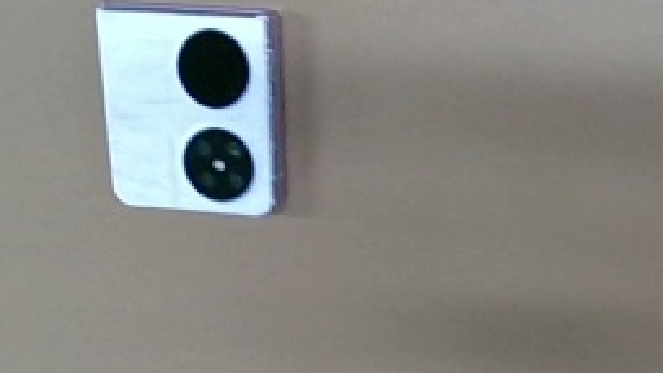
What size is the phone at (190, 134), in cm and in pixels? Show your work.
True size: about 8.3 cm
Endpoints: (190, 9), (190, 211)
Size in pixels = 211 - 9 = 202 px
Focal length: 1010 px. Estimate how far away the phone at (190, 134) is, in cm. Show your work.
Depth = focal length * true size / size in pixels = 1010 * 8.3 / 202 = 41.5 cm
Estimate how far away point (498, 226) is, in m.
0.417
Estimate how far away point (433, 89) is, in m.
0.403
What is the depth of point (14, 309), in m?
0.477
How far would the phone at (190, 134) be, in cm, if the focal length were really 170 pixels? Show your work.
Depth = focal length * true size / size in pixels = 170 * 8.3 / 202 = 7.0 cm
